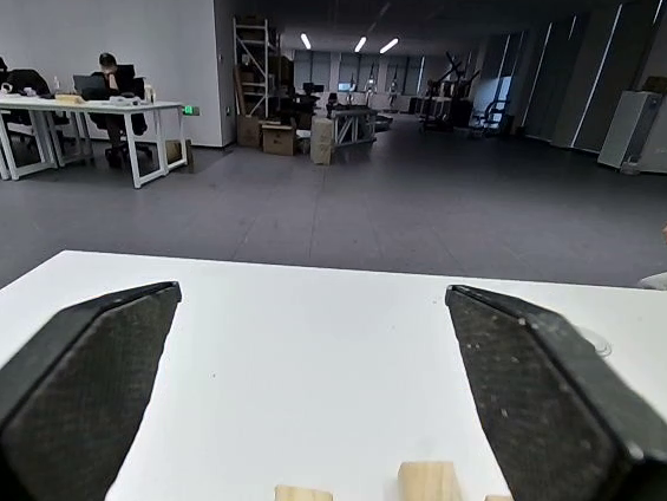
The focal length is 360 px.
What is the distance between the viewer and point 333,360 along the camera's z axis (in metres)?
0.352

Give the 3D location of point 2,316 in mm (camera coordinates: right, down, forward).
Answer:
(-363, 72, 375)

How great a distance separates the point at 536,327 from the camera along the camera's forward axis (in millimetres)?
71

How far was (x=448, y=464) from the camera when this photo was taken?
0.233 m

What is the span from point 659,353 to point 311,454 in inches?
15.92

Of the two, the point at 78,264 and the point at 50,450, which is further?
the point at 78,264

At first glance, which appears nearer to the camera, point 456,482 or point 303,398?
point 456,482

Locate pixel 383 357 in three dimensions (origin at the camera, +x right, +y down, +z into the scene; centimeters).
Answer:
(5.1, 11.1, 36.4)

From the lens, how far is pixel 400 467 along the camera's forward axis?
232 millimetres

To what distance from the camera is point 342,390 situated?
0.318m

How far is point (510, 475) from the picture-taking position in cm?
7.6

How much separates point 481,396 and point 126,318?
0.081 meters

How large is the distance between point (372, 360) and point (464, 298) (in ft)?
0.925

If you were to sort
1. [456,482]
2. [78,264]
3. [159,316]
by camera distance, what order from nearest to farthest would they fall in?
[159,316] → [456,482] → [78,264]

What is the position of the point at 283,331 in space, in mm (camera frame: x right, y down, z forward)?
(-55, 90, 389)

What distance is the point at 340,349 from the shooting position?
36.9 centimetres

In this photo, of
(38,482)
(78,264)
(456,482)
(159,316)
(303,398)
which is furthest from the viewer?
(78,264)

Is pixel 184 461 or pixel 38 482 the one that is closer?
pixel 38 482

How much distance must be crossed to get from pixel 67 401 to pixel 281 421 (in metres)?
0.257

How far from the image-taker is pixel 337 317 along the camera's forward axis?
1.380ft

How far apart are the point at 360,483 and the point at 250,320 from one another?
216 mm

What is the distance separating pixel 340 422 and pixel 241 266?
29.6 centimetres

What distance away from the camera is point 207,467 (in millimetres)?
241
